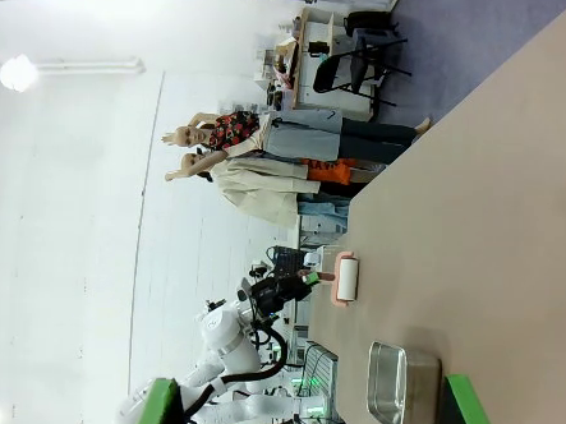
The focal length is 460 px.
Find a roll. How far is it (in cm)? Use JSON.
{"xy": [349, 268], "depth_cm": 113.7}
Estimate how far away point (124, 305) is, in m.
3.81
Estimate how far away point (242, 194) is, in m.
3.40
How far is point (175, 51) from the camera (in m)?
3.97
